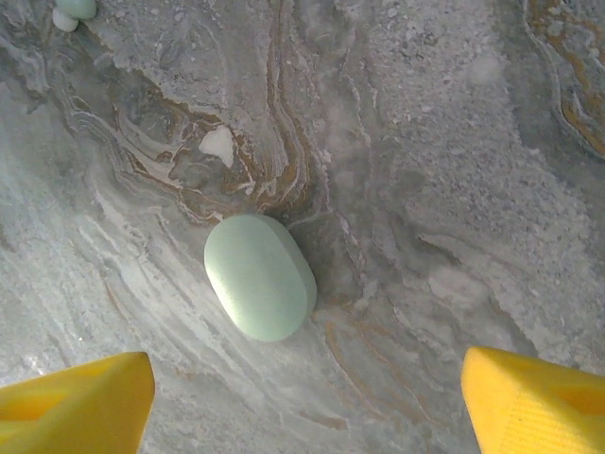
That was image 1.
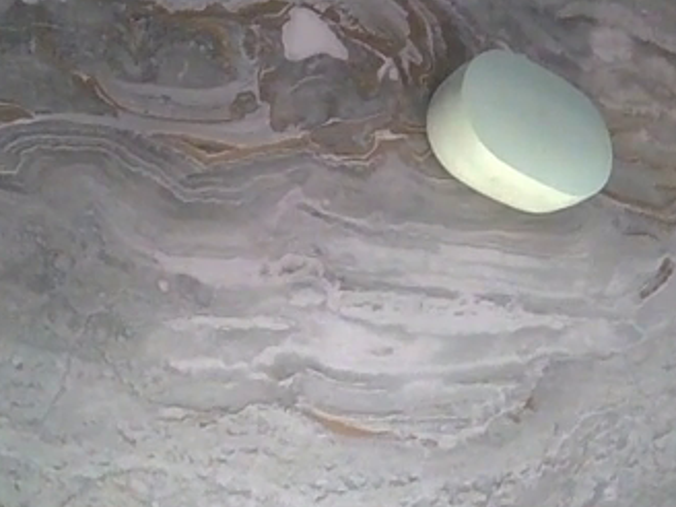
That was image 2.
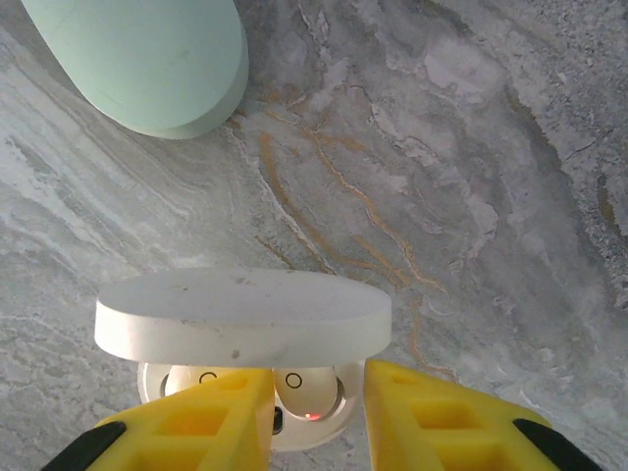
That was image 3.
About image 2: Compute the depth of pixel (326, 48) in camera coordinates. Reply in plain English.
The camera is 9.5 inches from pixel (326, 48).
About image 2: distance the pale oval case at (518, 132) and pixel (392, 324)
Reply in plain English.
My estimate is 2.6 inches.
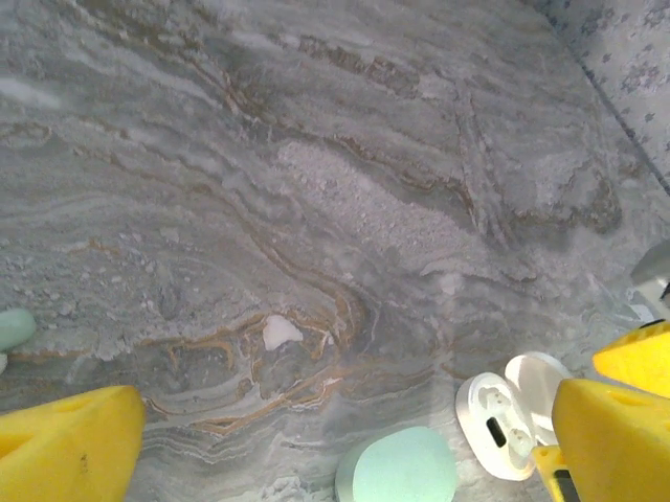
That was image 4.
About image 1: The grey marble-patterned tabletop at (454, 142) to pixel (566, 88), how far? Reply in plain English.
Looks like 1.8 inches.
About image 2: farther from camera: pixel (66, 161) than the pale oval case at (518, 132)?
Nope.
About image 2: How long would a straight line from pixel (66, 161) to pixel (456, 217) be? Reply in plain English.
Somewhere around 4.5 inches.
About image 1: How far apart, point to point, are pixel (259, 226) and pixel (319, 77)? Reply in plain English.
My estimate is 3.0 inches.
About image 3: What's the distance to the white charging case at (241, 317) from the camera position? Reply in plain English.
About 2.4 inches.
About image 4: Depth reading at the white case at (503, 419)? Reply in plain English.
It's about 9.4 inches away.
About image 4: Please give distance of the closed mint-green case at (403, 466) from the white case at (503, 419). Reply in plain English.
3.3 inches
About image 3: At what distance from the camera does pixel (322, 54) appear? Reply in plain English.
The depth is 4.3 inches.
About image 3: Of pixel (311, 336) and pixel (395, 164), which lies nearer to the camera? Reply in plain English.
Pixel (311, 336) is nearer the lens.
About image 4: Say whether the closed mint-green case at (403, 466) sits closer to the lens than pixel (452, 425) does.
Yep.
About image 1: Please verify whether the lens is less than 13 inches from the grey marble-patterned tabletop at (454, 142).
Yep.
